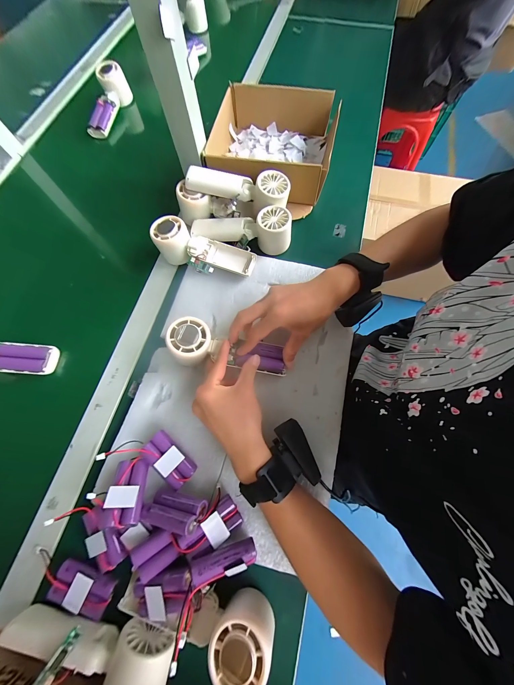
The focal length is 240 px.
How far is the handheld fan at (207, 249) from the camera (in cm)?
38.1
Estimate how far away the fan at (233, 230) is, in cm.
39.5
